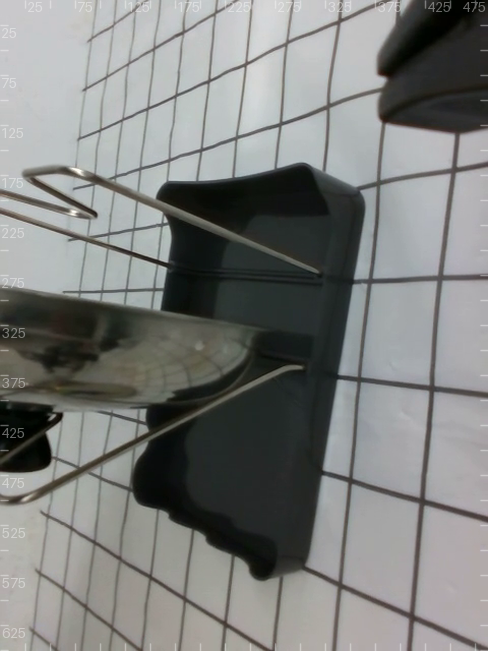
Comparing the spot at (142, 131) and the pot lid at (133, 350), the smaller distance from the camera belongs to the pot lid at (133, 350).
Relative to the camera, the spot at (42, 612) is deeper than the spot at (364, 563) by 0.22 m.
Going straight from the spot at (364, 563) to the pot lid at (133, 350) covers 0.16 m.
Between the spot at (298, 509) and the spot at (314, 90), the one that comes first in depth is the spot at (298, 509).
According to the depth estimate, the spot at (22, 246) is 0.54 m from the camera.
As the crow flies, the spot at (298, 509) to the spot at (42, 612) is 0.32 m.
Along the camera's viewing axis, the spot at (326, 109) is 0.35 m out.
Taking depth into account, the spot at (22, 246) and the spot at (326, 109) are 0.31 m apart.
